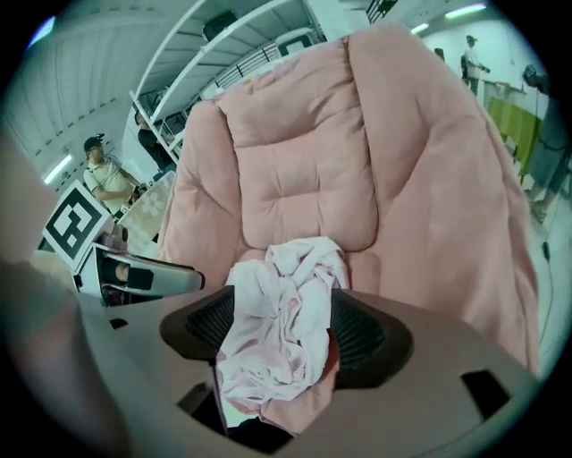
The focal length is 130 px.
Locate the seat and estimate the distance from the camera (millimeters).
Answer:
[363,264], 231 millimeters

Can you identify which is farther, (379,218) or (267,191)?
(267,191)

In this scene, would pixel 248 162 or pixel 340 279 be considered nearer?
pixel 340 279

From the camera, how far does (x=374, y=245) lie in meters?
0.236

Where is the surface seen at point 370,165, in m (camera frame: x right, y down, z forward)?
(0.161, -0.110, 0.215)

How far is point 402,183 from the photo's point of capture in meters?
0.162

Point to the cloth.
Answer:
(278, 304)

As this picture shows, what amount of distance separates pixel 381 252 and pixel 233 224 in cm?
36.4

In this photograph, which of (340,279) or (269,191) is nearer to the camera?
(340,279)

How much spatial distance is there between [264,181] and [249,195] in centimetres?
5.7

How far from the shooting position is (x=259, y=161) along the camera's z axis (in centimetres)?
33.0

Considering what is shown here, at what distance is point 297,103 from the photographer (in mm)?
228

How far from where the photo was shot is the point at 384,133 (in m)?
0.161

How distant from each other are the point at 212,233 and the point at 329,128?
1.198ft

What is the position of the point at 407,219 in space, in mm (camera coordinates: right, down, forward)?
(163, -7, 140)

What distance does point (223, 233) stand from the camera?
34.7 centimetres

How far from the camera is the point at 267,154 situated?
322 millimetres

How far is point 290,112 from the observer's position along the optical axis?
0.245 meters

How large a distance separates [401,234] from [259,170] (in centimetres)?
33.0
